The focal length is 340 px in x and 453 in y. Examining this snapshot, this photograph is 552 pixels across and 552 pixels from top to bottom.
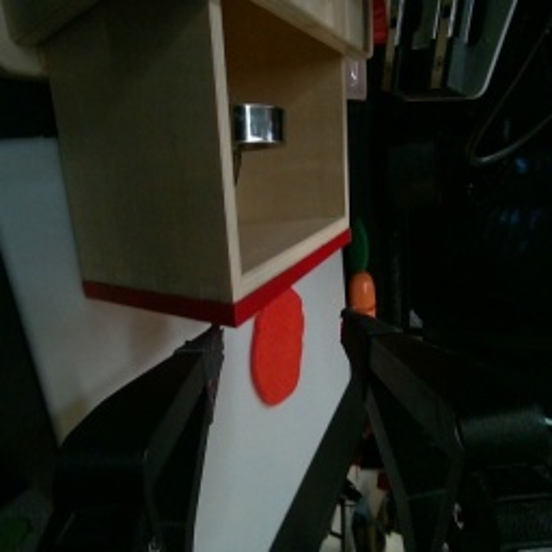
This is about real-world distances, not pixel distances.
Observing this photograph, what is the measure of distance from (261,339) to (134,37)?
167 millimetres

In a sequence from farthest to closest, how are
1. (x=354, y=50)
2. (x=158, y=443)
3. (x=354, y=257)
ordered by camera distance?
(x=354, y=257)
(x=354, y=50)
(x=158, y=443)

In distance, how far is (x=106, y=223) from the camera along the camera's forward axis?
12.3cm

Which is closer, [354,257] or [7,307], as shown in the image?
[7,307]

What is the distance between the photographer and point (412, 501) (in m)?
0.100

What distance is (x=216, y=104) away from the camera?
90 mm

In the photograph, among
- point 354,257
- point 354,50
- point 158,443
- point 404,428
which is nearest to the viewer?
point 158,443

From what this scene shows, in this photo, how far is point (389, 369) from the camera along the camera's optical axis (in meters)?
0.104

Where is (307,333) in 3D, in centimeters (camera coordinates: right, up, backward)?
(2.7, -3.7, -31.6)

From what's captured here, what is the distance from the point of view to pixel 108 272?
0.128 metres

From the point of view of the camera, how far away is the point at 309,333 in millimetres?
322

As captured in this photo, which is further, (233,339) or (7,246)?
(233,339)

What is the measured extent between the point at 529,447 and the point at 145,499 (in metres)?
0.082

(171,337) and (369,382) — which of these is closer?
(369,382)

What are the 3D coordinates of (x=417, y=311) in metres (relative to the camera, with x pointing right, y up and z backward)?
(0.328, -0.055, -0.792)

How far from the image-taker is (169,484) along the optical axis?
0.343 feet

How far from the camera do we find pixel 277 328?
10.10 inches

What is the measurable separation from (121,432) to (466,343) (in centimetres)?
82.8

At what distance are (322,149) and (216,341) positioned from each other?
0.091m

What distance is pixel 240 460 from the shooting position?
0.228 meters

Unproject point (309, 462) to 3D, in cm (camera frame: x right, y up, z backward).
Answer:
(3.0, -13.1, -32.2)

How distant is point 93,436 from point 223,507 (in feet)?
0.526

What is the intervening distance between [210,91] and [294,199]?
0.097 m
